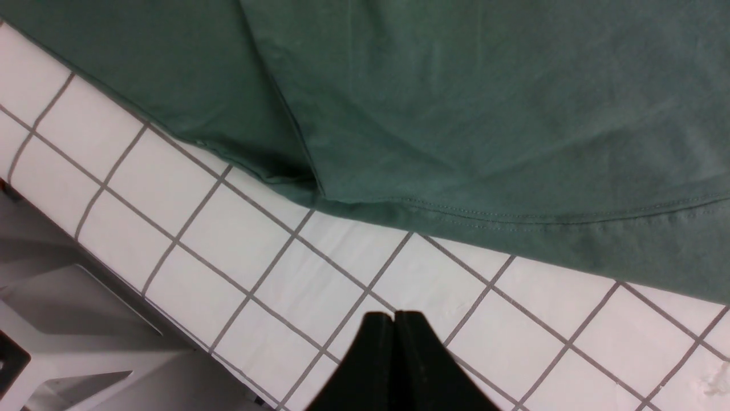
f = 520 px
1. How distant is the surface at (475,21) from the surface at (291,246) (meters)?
The 3D distance between the surface at (291,246) and the surface at (475,21) comes to 0.143 meters.
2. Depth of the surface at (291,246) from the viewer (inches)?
The surface at (291,246) sits 10.6 inches from the camera.
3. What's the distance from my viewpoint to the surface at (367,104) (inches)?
The depth of the surface at (367,104) is 9.9 inches.
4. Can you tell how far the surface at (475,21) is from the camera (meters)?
The surface at (475,21) lies at roughly 0.244 meters from the camera.
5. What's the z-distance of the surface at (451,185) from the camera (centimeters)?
The z-distance from the camera to the surface at (451,185) is 25.1 centimeters.
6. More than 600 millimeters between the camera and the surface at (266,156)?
no
